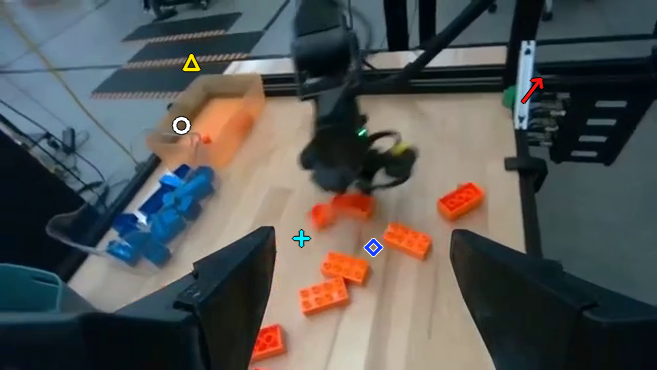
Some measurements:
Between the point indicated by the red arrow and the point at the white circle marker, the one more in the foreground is the point indicated by the red arrow.
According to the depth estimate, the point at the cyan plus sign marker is 544 mm from the camera.
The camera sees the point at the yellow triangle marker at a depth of 2941 mm.
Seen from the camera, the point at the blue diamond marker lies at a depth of 508 mm.
